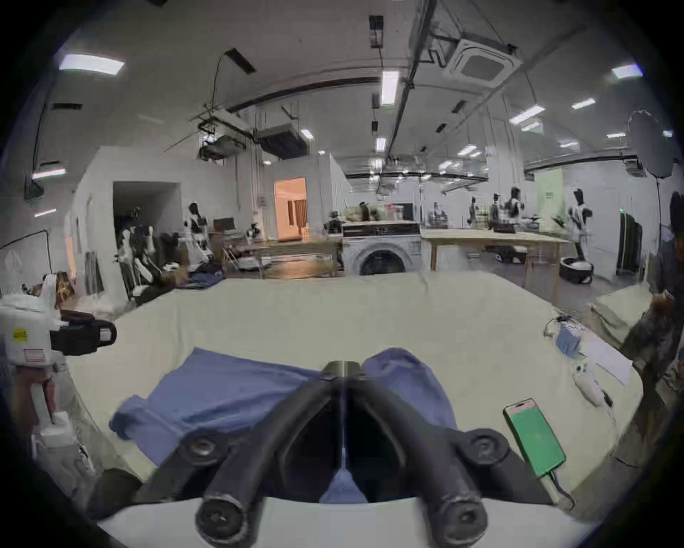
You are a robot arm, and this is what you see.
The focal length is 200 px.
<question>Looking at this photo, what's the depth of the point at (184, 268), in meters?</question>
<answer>2.659 meters</answer>
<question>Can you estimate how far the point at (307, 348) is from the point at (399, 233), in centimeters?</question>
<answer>114.6 centimeters</answer>
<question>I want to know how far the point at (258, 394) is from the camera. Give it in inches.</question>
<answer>12.6 inches</answer>
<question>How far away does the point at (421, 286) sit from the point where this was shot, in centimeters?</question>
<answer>86.6 centimeters</answer>
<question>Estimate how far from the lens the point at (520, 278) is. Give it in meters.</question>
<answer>2.373 meters</answer>
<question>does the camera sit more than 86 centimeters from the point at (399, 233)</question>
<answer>yep</answer>
